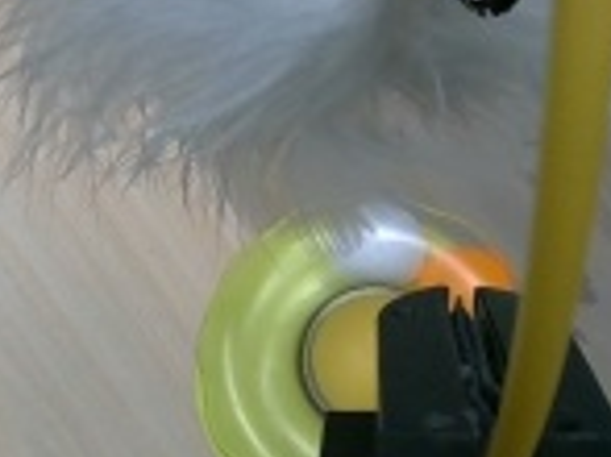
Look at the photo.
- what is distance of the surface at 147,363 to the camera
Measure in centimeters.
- 41.9 cm
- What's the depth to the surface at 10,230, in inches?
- 16.8 in
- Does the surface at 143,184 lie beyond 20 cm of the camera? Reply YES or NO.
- YES
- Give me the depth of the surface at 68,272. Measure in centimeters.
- 42.4 cm
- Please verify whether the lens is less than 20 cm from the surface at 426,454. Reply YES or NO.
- YES
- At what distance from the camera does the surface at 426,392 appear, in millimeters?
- 89 mm
